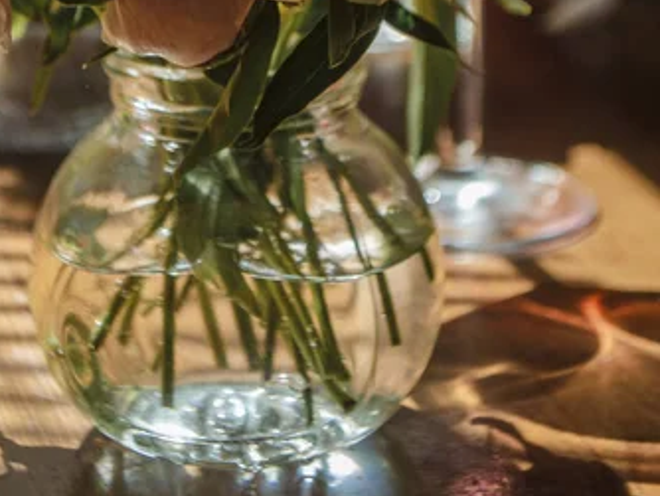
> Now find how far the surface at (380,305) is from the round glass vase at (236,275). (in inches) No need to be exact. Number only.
2
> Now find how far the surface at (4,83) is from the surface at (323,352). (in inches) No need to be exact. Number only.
14
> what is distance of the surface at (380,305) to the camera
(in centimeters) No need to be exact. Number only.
85
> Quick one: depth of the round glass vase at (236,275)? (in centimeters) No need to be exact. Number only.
83
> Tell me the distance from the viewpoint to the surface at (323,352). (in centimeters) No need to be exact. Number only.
84
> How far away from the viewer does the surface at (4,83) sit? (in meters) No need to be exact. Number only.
1.16
